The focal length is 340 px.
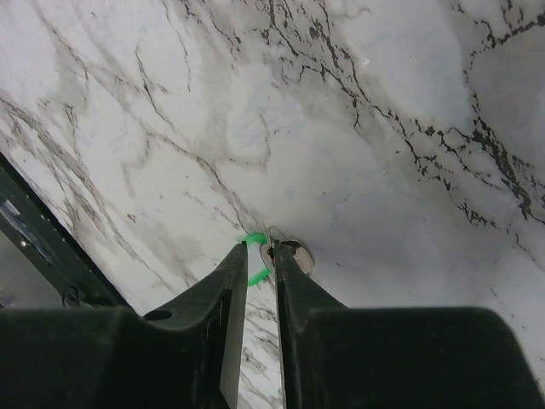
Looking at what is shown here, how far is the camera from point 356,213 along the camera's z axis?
12.8cm

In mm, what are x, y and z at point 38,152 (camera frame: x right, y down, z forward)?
(-160, -37, 225)

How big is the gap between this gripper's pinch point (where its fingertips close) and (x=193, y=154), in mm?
53

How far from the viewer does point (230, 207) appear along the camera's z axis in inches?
6.34

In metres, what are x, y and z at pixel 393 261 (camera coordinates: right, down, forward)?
(0.047, 0.022, 0.132)

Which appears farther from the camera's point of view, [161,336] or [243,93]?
[243,93]

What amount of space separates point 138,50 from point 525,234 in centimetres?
15.4

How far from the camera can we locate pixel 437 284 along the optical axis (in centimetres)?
12.8

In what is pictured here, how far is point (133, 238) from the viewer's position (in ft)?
0.752

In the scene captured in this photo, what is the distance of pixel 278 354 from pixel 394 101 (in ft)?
0.594

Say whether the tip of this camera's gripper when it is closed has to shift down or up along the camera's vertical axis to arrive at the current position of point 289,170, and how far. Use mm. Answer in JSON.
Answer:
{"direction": "up", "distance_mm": 34}

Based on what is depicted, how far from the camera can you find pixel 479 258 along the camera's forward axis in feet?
0.373

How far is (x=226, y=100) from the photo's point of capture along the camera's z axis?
12.7cm

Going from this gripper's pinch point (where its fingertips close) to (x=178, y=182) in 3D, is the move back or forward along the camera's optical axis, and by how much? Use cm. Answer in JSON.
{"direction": "forward", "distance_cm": 2.1}

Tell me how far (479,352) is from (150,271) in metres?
0.243

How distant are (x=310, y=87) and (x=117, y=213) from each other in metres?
0.165

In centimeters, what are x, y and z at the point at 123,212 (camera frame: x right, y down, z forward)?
(-9.8, 0.4, 21.5)

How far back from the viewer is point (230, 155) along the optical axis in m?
0.142

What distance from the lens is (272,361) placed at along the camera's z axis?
232 mm

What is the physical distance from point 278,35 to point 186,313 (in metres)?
0.085

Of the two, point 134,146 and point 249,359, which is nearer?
point 134,146

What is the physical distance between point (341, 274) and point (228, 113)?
0.085 meters

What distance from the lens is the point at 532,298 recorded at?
0.369 feet

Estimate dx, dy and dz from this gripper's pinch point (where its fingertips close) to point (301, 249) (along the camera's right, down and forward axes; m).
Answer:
(0.018, 0.000, 0.003)

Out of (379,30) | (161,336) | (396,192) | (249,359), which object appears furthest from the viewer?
(249,359)

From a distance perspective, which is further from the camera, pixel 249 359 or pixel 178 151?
pixel 249 359

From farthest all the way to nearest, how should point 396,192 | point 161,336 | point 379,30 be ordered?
point 396,192 → point 379,30 → point 161,336
